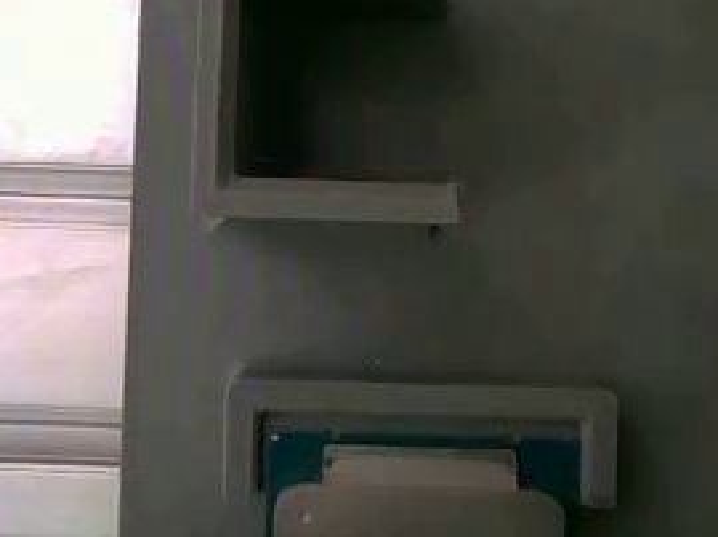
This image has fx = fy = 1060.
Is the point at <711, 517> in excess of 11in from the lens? no
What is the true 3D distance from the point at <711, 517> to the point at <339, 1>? It's about 10cm.
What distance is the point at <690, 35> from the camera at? Close to 17cm.
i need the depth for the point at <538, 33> The point at <538, 33> sits about 17cm away.
